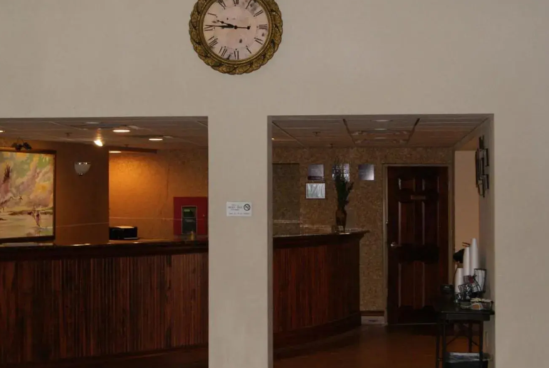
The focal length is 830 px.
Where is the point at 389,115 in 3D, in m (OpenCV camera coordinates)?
(0.86, -0.52, 6.30)

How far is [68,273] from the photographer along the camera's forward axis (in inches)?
292

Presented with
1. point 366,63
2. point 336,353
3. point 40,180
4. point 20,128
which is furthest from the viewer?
point 40,180

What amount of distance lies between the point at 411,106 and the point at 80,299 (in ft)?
11.3

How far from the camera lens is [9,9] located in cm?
639

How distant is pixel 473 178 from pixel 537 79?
5.27 meters

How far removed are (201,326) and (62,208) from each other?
393 cm

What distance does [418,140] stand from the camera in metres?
9.40

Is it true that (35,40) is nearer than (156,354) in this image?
Yes

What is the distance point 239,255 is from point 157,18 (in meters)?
1.91

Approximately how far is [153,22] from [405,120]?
2147 mm

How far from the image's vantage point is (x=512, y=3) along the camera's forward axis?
618 cm

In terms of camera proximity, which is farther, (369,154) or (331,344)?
(369,154)

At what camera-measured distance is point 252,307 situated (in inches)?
248

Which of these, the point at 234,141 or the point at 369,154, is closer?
the point at 234,141

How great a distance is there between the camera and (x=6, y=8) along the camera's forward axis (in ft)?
21.0

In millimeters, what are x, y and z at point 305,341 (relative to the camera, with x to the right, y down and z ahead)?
(344, 1749, 9337)

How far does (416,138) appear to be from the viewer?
9043mm

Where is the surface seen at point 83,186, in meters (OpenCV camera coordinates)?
(-2.68, 0.04, 11.62)

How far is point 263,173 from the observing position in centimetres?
629

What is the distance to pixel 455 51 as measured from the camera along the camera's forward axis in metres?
6.20

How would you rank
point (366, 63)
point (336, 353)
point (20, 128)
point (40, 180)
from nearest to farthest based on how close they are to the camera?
1. point (366, 63)
2. point (20, 128)
3. point (336, 353)
4. point (40, 180)

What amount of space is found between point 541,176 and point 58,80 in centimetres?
369
